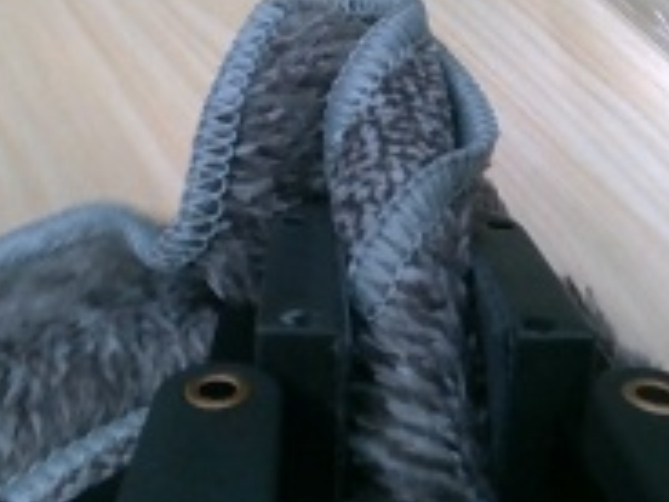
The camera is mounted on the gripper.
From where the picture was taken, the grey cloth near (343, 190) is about 10 centimetres away.
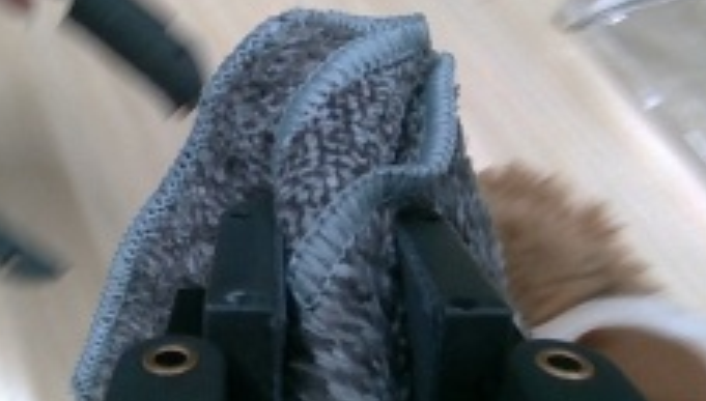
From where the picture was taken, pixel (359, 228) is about 9 centimetres away.
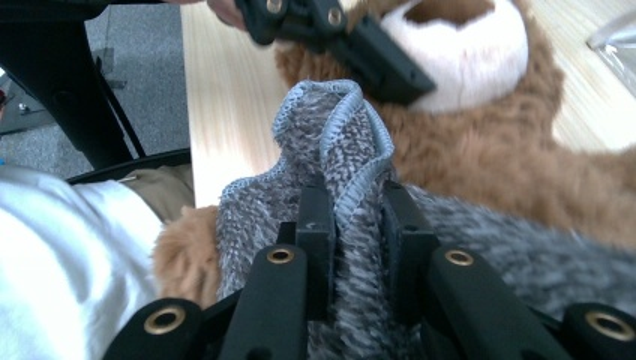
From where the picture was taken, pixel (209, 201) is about 22 centimetres away.
